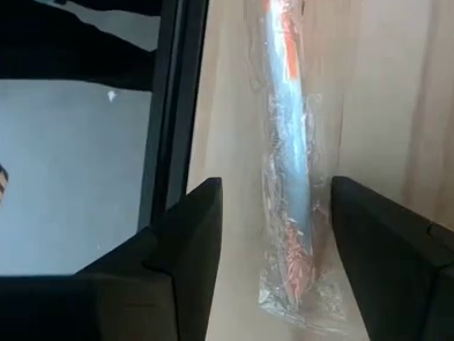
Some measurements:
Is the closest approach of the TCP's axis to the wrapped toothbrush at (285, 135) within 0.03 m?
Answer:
yes
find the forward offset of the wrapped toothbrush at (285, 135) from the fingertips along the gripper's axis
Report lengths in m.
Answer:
0.005
